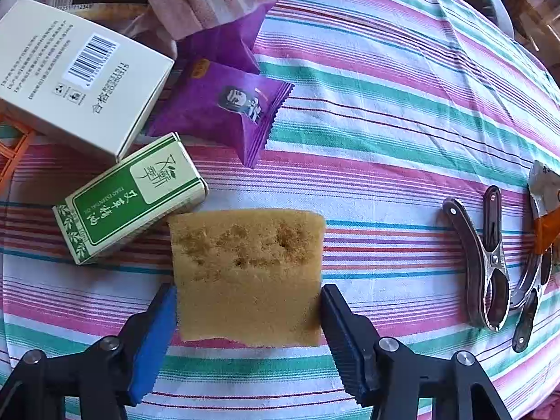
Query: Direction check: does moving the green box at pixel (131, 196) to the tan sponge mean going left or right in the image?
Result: right
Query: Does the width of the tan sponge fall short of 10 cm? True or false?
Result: true
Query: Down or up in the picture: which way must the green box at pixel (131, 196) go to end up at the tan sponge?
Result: down
